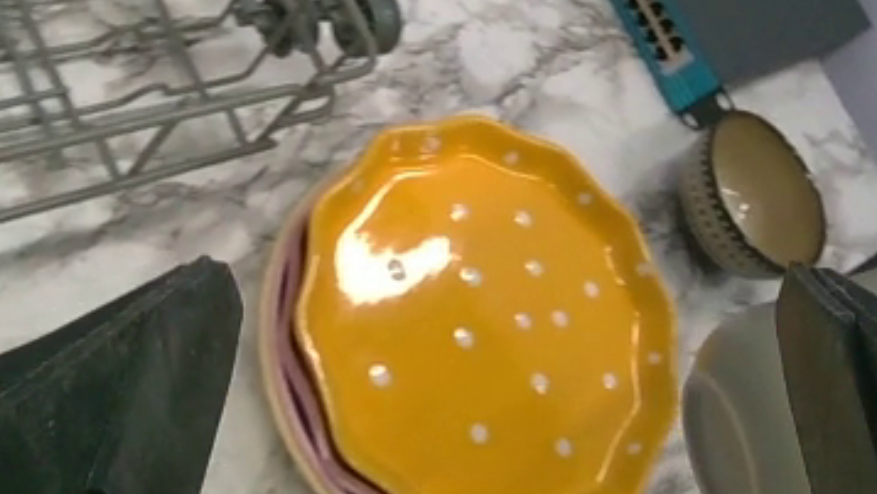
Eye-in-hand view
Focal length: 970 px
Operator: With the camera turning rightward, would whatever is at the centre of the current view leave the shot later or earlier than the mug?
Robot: Earlier
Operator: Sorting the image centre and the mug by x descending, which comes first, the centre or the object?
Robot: The object
